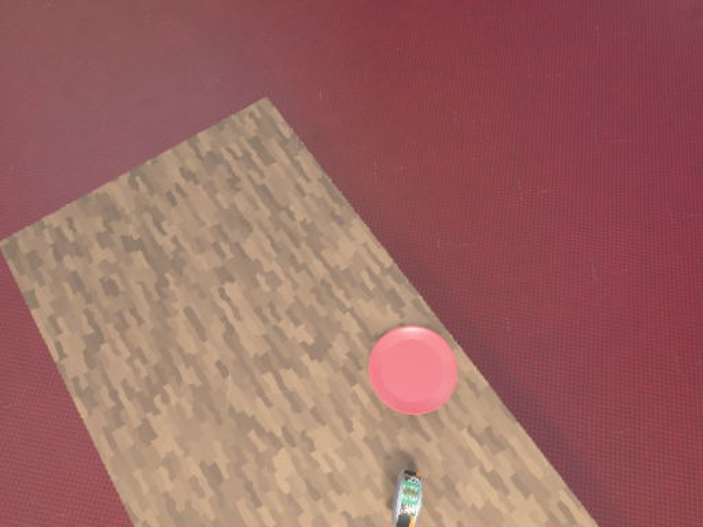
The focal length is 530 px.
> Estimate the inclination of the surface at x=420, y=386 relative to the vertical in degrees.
90°
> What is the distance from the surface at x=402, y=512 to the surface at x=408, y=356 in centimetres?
26.4 cm
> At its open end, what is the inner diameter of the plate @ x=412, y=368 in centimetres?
15.2 cm
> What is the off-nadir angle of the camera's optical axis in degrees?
21°
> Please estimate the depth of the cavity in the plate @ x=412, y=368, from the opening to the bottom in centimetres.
0.8 cm
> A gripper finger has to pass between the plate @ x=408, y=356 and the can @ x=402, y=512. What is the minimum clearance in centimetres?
9.3 cm
